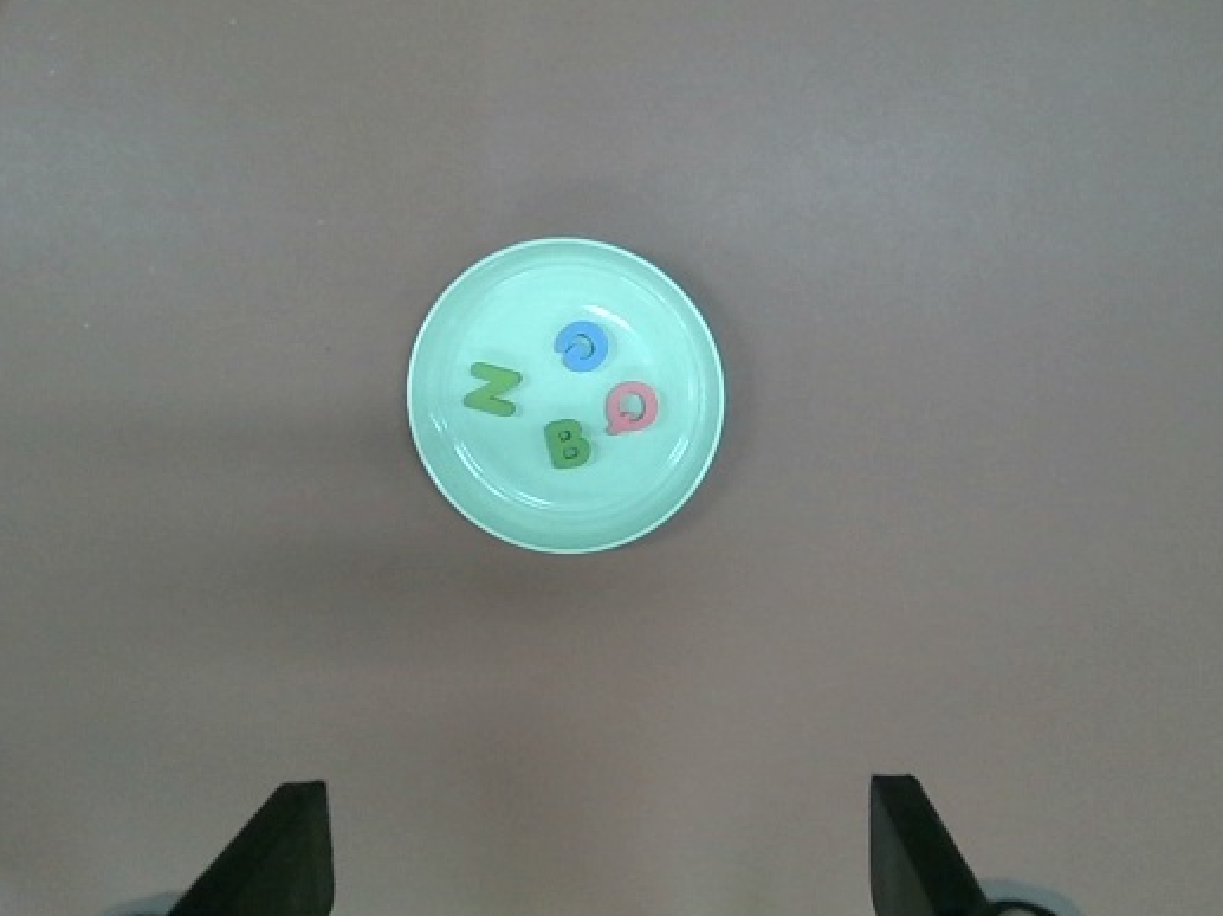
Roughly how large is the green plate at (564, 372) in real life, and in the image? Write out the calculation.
Real size ≈ 19.7 cm
Opposite edges: (408, 396), (722, 396)
Size in pixels = 722 − 408 = 314 px
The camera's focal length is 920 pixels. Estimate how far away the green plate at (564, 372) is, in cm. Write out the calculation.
Distance = focal length × real size ÷ size in pixels = 920 × 19.7 ÷ 314 = 57.7 cm
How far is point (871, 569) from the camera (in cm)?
61.4
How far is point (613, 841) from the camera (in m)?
0.66
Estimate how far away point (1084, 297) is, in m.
0.58
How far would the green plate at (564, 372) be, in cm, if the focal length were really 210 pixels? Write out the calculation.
Distance = focal length × real size ÷ size in pixels = 210 × 19.7 ÷ 314 = 13.2 cm
